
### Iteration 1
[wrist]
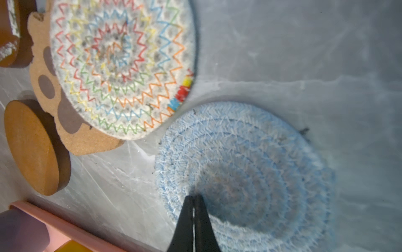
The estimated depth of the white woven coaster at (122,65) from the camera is 0.090 metres.
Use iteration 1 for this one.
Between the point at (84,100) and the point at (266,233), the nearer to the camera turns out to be the point at (266,233).
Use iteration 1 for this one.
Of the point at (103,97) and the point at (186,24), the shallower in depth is the point at (186,24).

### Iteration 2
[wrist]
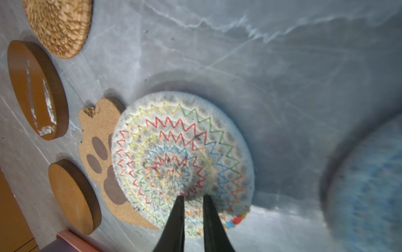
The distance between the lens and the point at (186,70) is 0.085 metres.
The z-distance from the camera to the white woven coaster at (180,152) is 0.088 metres.

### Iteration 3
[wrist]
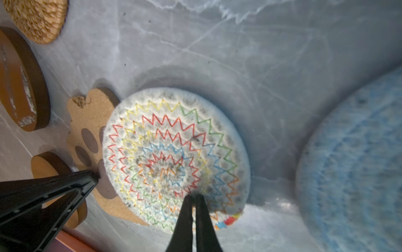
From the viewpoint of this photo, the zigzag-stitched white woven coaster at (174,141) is 0.085 metres away.
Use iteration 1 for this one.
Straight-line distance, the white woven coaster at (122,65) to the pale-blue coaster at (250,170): 0.098 metres.

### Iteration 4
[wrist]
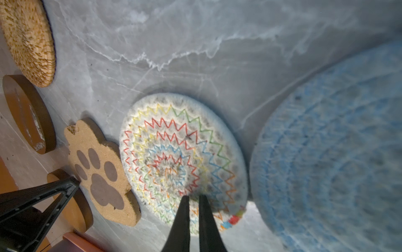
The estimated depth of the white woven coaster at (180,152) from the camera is 0.089 metres.

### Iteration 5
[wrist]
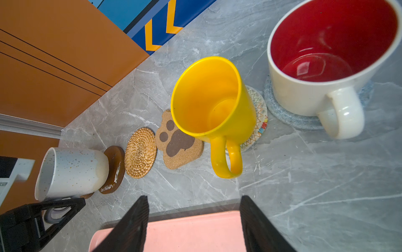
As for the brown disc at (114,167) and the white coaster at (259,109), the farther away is the brown disc.

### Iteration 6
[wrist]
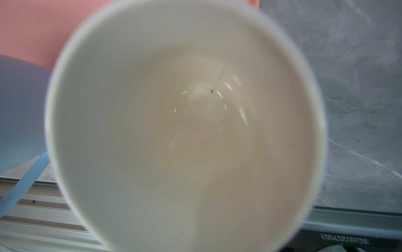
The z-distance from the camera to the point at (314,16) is 0.118 metres.
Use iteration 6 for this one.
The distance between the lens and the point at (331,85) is 0.125 metres.
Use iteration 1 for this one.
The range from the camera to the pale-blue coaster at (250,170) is 0.078 metres.
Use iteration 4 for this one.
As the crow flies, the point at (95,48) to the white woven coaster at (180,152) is 0.101 metres.
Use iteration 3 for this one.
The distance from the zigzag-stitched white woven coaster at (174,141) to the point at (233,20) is 0.066 metres.
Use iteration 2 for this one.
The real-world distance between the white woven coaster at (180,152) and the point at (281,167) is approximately 0.057 metres.
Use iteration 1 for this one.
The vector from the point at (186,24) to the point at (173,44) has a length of 0.012 metres.
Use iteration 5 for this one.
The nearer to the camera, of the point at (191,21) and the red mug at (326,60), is the red mug at (326,60).
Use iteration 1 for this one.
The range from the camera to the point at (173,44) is 0.079 metres.
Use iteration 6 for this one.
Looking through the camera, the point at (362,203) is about 0.140 metres away.
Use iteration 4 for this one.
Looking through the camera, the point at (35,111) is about 0.177 metres away.
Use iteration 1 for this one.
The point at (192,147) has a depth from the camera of 0.089 metres.
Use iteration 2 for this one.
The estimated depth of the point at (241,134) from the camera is 0.080 metres.
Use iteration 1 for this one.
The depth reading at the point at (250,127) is 0.074 metres.
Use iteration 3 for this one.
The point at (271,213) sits 0.082 metres from the camera.
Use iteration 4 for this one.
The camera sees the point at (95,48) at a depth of 0.110 metres.
